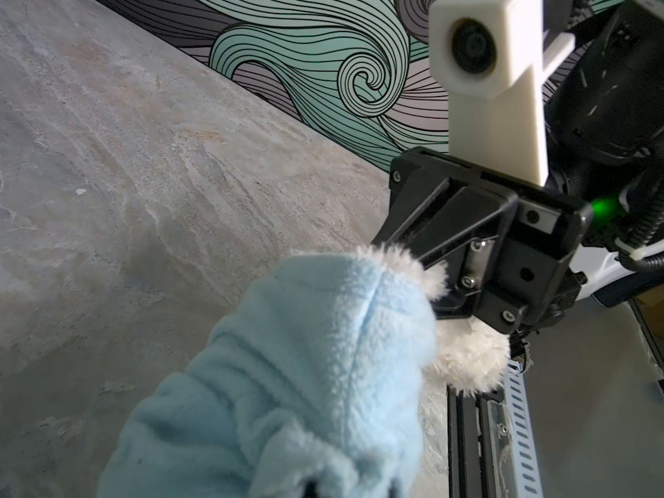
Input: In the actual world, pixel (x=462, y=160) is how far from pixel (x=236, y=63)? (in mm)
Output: 573 mm
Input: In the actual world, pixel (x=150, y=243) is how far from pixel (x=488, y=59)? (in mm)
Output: 332 mm
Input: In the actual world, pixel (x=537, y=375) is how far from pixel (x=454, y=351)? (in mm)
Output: 385 mm
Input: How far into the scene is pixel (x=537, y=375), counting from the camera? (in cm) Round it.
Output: 45 cm
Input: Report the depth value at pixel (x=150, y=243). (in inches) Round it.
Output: 13 in
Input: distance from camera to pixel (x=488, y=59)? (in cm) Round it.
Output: 11 cm
